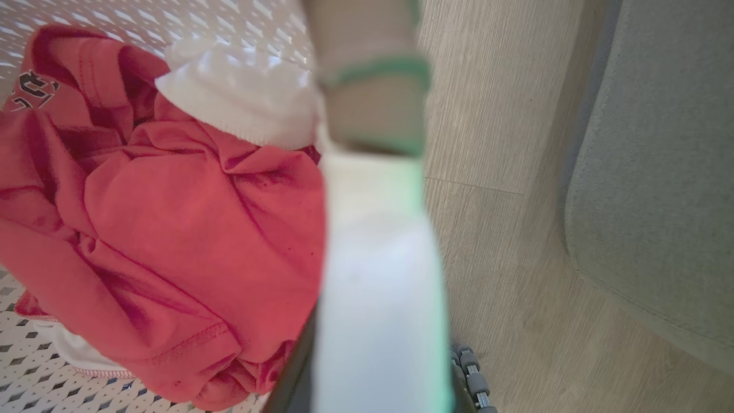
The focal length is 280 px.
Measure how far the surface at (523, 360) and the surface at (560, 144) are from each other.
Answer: 308mm
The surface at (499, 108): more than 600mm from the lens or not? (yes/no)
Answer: no
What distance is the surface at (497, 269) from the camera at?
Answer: 395mm
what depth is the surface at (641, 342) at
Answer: 399mm
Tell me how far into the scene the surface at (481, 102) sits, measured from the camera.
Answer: 365mm
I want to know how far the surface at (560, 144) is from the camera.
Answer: 361mm
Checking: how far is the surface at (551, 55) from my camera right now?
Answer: 354mm
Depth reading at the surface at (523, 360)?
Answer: 407mm
